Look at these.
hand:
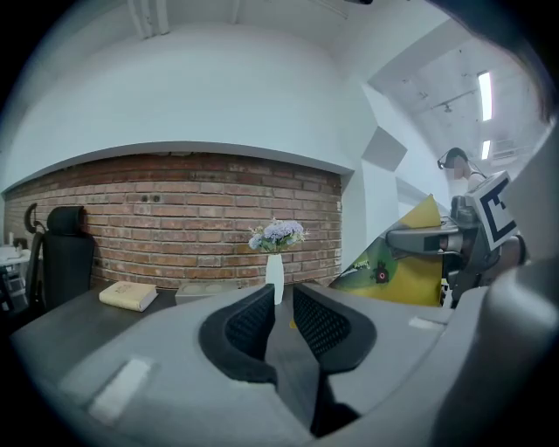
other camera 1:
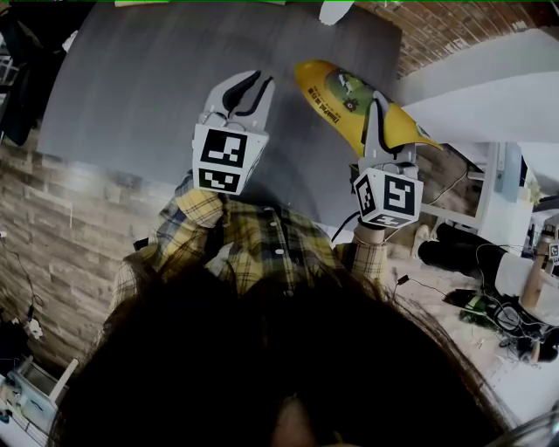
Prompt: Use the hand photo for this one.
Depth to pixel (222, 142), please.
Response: 48.2 cm

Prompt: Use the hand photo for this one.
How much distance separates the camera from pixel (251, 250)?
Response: 64.1 cm

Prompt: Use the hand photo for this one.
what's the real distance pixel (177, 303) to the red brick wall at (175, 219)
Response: 37.1 cm

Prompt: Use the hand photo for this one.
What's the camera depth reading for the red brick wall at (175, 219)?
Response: 52.7 cm

